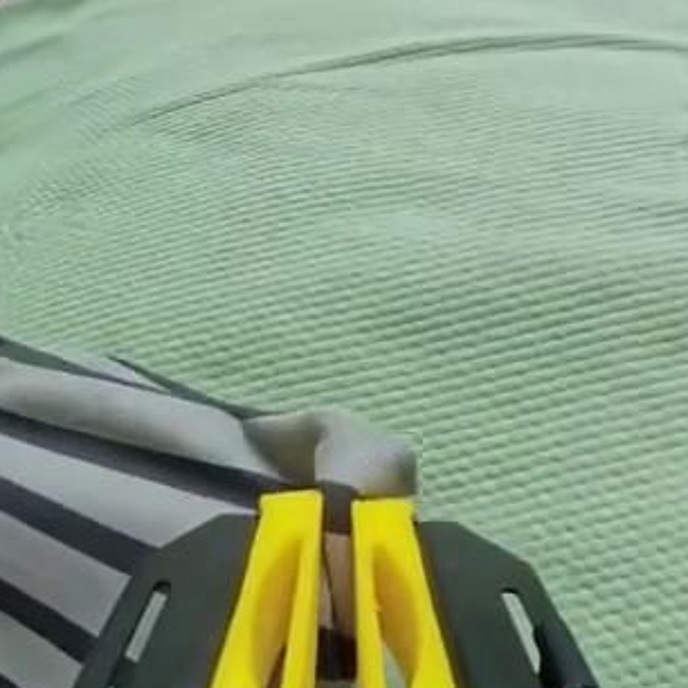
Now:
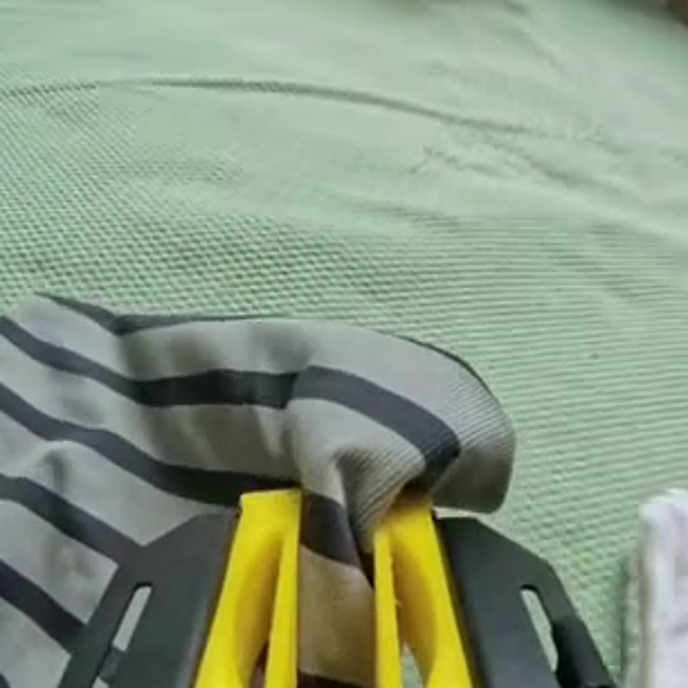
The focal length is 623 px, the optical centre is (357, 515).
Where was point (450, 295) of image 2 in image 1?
out of view
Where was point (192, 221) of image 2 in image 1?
[416, 270]
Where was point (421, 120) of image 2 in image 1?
[663, 62]
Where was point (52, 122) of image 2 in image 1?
[196, 149]
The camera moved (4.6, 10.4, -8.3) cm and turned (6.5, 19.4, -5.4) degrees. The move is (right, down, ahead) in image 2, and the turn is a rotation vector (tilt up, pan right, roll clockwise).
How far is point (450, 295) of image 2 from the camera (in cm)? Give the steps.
Same point in image 1: out of view, so can't triangulate
Depth by eye ≈ 37.8 cm
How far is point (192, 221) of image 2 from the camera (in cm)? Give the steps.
Same point in image 1: (416, 270)
Lens distortion: too large to triangulate
Depth by eye ≈ 36.5 cm
